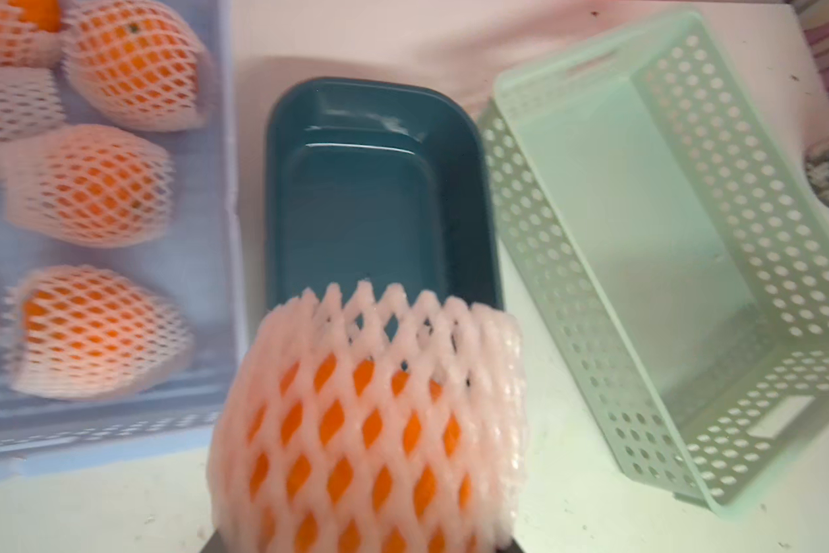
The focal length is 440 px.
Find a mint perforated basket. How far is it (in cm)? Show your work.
Pixel: (713, 321)
Endpoints: (549, 330), (811, 193)
Size in pixels = sqrt((811 - 549)**2 + (330 - 193)**2) = 296 px
True size ~ 26.5 cm
Distance = focal length * true size / size in pixels = 440 * 26.5 / 296 = 39.4 cm
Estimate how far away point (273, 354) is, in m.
0.084
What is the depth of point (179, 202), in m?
0.334
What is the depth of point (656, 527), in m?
0.377
